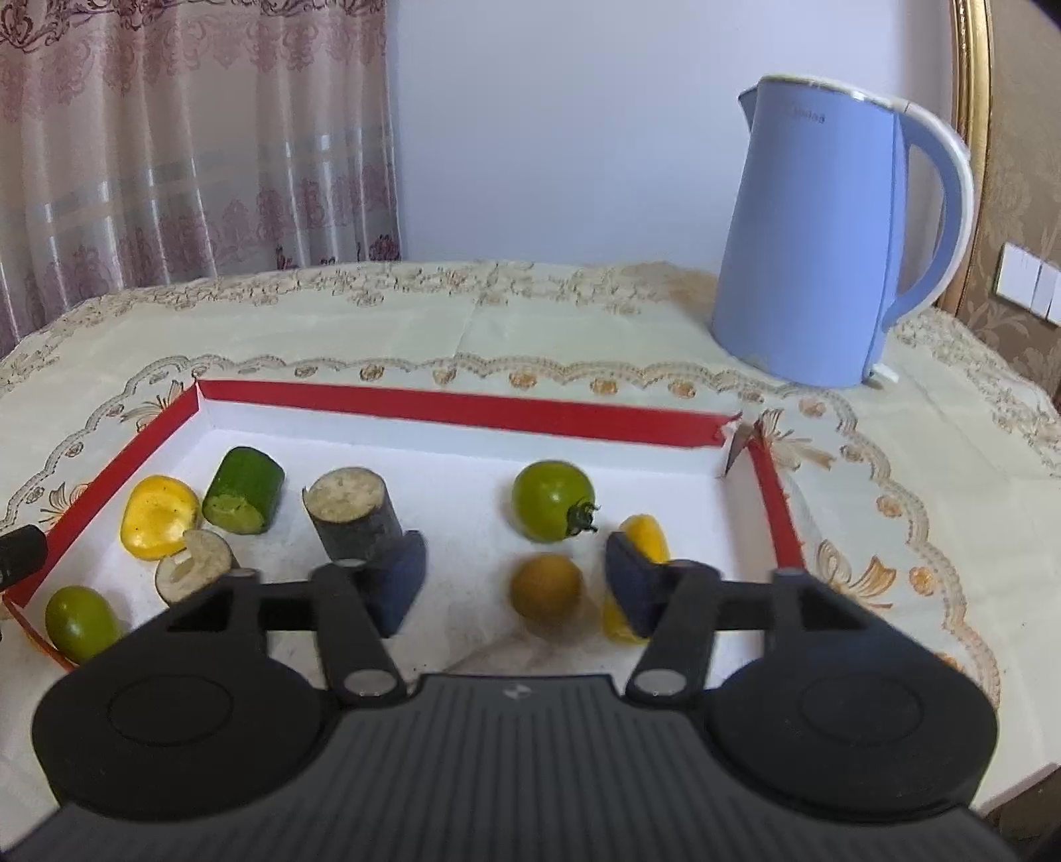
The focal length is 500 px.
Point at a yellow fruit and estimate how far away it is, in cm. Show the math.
Position in the image: (547, 581)
Edges: (510, 589), (582, 589)
Apparent span = 582 - 510 = 72 px
True span ≈ 2.5 cm
Depth = focal length * true span / apparent span = 500 * 2.5 / 72 = 17.4 cm
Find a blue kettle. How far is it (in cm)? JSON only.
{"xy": [808, 300], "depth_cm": 30.4}
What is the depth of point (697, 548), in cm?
20.1
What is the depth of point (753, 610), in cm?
7.6
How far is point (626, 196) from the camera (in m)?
0.978
